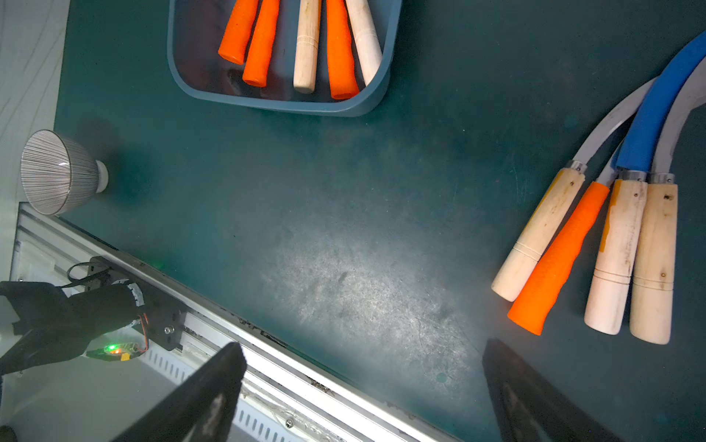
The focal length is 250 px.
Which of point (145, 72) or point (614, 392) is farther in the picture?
point (145, 72)

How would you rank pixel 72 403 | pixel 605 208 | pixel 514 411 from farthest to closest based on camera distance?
pixel 72 403 > pixel 605 208 > pixel 514 411

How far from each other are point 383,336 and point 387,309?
0.031 metres

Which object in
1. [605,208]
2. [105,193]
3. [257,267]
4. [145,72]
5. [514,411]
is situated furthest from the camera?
[105,193]

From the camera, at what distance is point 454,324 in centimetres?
27.0

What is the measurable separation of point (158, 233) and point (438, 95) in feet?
1.407

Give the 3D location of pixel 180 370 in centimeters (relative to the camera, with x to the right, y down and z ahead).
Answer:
(-26.2, 21.3, 37.1)

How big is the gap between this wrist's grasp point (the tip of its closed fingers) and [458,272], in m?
0.205

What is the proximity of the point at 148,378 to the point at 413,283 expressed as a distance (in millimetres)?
441

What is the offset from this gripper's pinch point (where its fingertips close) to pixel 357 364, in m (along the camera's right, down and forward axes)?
(0.004, 0.114, 0.205)

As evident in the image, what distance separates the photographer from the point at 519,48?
24.5cm

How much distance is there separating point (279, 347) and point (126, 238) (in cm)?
30.3

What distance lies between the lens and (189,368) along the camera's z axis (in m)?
0.367

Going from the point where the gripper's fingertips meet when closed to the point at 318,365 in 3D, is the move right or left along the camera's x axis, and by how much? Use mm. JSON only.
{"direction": "left", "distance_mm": 45}

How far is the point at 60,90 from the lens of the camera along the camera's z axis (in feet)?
1.380

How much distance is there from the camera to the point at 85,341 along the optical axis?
30.0cm

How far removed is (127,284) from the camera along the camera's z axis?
365 mm

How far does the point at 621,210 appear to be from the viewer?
0.215m

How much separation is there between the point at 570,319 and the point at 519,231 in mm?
92

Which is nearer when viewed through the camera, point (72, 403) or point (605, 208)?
point (605, 208)

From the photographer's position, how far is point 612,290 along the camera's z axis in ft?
0.705

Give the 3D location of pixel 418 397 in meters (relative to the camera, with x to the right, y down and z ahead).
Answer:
(0.074, 0.191, 0.282)

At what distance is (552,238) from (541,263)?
26 mm

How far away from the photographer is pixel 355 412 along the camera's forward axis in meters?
0.299

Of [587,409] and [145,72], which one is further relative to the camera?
[145,72]

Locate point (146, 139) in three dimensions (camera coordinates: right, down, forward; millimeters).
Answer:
(-315, -111, 374)

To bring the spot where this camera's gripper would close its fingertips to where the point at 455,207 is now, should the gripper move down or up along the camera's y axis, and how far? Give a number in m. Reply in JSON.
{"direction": "up", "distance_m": 0.062}
